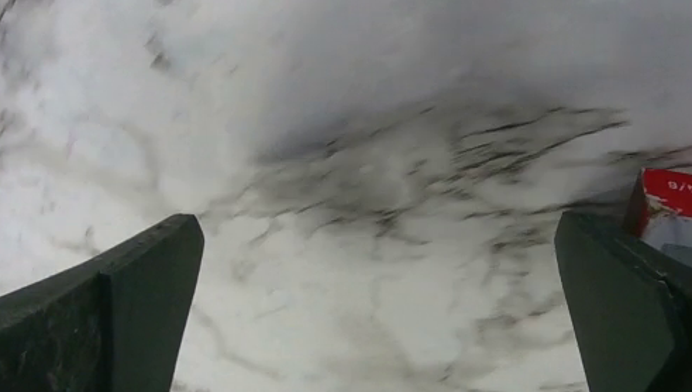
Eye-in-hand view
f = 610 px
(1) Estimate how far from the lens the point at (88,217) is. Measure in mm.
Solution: 204 mm.
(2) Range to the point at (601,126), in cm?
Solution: 12.8 cm.
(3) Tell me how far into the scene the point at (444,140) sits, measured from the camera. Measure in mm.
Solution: 144 mm.
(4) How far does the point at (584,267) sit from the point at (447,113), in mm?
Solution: 45 mm.
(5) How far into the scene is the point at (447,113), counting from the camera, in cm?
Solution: 13.9 cm.
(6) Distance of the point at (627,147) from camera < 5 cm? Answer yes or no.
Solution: No.
